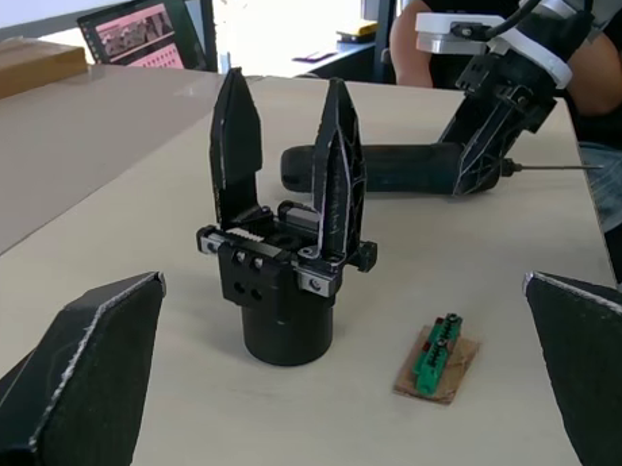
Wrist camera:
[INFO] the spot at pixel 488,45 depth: 37.0cm
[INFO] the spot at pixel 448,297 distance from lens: 31.4cm
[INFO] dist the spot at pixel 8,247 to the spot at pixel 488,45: 35.5cm
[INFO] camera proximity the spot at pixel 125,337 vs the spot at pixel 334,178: The spot at pixel 125,337
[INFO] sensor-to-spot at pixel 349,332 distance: 28.6cm
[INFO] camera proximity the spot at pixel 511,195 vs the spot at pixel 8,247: The spot at pixel 8,247
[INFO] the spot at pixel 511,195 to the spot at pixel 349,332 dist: 21.1cm
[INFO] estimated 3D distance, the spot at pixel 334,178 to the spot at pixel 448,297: 13.5cm
